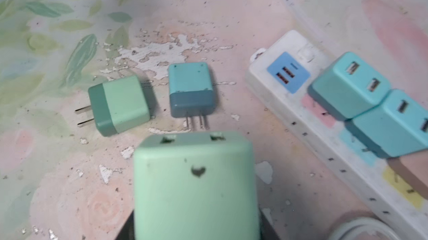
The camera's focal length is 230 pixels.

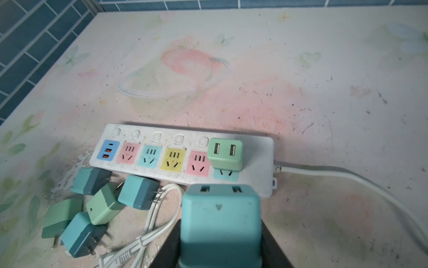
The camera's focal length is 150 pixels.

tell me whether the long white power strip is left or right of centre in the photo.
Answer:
Left.
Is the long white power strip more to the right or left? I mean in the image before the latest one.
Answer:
Right.
